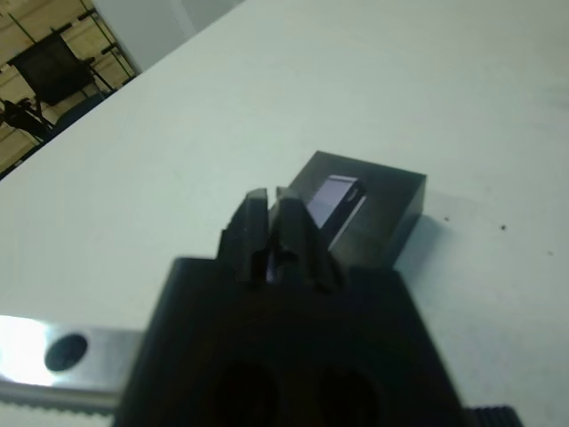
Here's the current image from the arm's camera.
Prompt: Less than 5 cm between the lens and the surface at x=538, y=279?
Response: No

Prompt: Say the depth of the surface at x=426, y=106. Answer in cm. Reply in plain English.
Response: Looking through the camera, the surface at x=426, y=106 is about 19.4 cm away.

Prompt: camera to the surface at x=289, y=233 distance pls
Answer in cm. Reply in plain English.
Response: The range from the camera to the surface at x=289, y=233 is 7.4 cm.

